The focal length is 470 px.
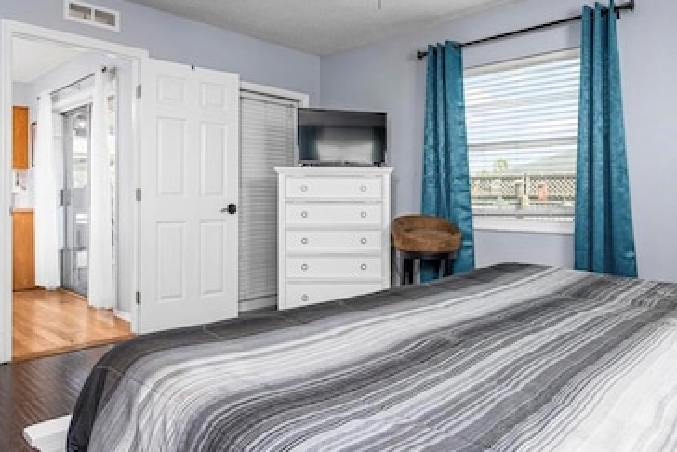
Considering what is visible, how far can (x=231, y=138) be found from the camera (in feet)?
13.8

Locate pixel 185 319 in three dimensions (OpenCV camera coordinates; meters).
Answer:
(-1.21, 0.73, 4.01)

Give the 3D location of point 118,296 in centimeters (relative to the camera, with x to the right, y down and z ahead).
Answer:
(-197, 62, 456)

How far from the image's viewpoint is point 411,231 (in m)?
3.73

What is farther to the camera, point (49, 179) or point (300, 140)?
point (49, 179)

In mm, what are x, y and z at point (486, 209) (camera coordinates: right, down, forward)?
(1193, -144, 3688)

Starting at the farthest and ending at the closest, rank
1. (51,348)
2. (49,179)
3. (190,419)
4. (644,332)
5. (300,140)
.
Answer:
(49,179)
(300,140)
(51,348)
(644,332)
(190,419)

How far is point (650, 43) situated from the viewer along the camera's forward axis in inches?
110

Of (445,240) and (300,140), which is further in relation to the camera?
(300,140)

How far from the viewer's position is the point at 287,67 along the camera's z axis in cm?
472

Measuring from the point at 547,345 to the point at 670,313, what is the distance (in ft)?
1.97

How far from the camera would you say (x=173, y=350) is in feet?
3.64

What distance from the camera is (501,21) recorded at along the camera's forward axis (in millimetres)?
3485

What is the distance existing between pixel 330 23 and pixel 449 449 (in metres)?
3.87

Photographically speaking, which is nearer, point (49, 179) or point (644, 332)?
point (644, 332)

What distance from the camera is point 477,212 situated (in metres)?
3.73

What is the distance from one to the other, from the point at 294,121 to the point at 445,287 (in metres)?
3.52

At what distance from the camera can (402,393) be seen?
0.87 m

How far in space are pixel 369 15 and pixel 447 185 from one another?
1.52 meters

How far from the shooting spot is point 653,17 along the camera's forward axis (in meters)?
2.76

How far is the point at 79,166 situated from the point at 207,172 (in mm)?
2254

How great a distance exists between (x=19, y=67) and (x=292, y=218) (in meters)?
3.88

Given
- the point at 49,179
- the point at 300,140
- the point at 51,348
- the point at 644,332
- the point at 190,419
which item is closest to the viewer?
the point at 190,419
